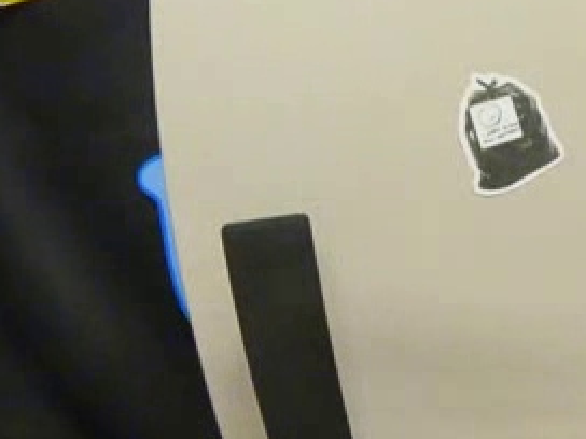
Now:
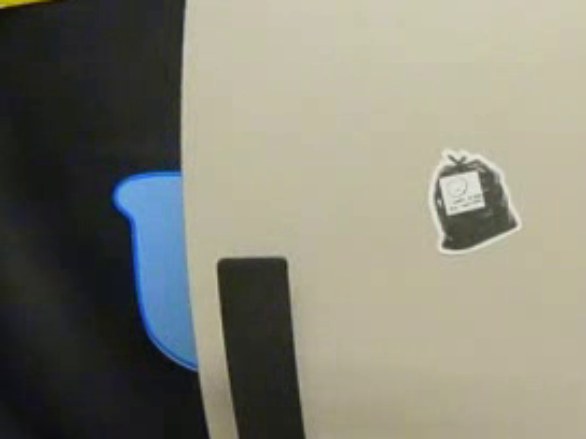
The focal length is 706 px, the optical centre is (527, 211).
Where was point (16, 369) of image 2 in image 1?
[59, 363]
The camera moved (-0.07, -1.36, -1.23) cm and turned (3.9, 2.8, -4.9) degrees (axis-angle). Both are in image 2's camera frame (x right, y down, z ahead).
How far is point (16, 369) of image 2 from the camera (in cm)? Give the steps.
Match in image 1: (59, 363)
Lens distortion: too large to triangulate
Depth ≈ 72.4 cm
